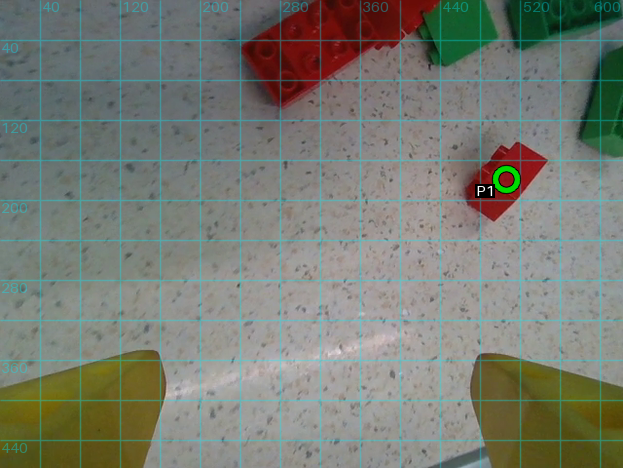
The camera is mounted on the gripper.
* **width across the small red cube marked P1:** 0.025 meters
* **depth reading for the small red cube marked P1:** 0.198 meters
